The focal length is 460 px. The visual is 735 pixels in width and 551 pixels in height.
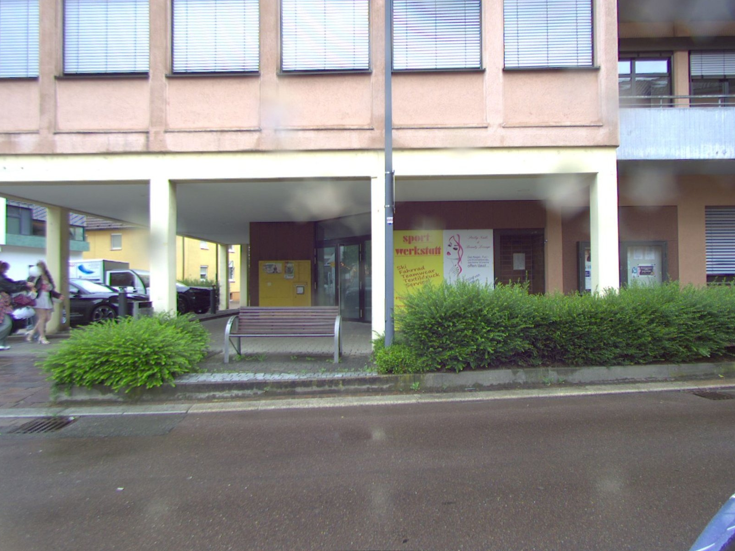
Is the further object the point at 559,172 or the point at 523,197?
the point at 523,197

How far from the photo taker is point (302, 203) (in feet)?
36.5

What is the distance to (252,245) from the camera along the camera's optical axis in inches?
558

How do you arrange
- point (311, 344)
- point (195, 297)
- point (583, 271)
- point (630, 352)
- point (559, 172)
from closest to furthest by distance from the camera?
point (630, 352), point (559, 172), point (311, 344), point (583, 271), point (195, 297)

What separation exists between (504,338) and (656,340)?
7.92 ft

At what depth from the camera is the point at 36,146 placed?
831cm

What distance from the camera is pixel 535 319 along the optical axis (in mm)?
6471

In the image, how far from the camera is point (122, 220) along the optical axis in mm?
13680

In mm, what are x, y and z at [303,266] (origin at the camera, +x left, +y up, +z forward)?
(1976, 286, 14120)

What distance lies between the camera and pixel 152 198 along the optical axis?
828 centimetres

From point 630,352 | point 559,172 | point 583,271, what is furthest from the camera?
point 583,271

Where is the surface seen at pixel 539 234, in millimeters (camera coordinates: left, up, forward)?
(-4240, 966, 11112)

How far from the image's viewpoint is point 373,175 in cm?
810

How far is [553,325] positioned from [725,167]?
7037mm

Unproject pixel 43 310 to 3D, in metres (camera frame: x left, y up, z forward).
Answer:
(6.93, -0.73, 9.98)

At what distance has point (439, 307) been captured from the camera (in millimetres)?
6363

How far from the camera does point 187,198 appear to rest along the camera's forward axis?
10455 mm

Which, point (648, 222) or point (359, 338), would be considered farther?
point (648, 222)

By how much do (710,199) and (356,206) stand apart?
8339 mm

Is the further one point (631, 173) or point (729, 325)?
point (631, 173)

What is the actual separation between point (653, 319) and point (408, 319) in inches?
149

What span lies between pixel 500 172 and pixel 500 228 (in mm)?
2907

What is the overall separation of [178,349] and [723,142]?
10638 mm
